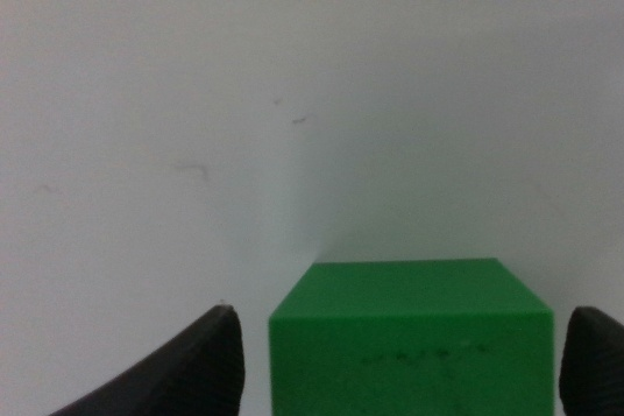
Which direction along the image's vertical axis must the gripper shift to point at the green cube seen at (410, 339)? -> Up.
